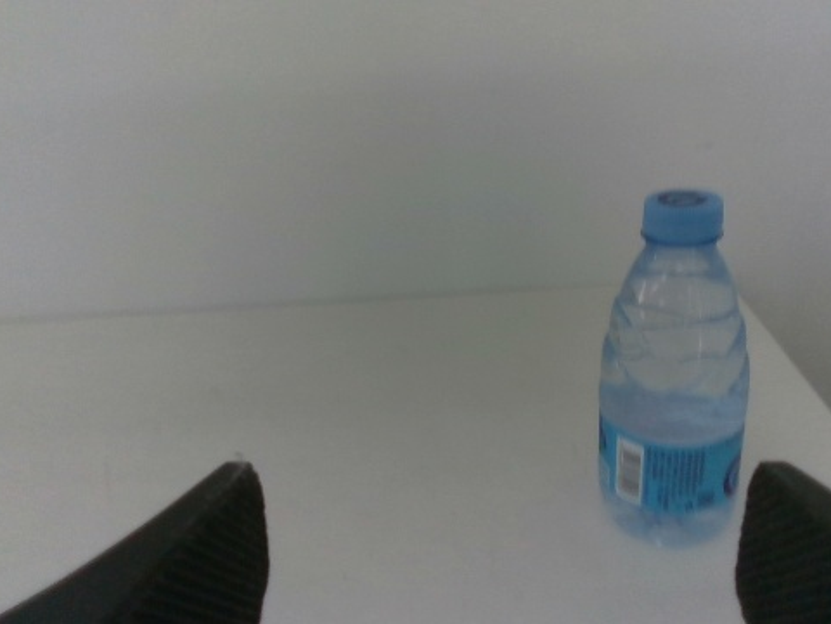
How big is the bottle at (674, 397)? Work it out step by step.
Real size ≈ 16.3 cm
Edges: (674, 191), (674, 545)
Size in pixels = 545 − 191 = 354 px
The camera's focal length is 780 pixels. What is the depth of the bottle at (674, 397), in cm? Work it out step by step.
Depth = focal length × real size / size in pixels = 780 × 16.3 / 354 = 35.9 cm
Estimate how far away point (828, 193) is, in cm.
63.0
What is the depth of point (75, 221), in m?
0.62
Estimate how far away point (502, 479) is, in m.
0.42
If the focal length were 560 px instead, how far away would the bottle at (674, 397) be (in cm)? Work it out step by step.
Depth = focal length × real size / size in pixels = 560 × 16.3 / 354 = 25.8 cm
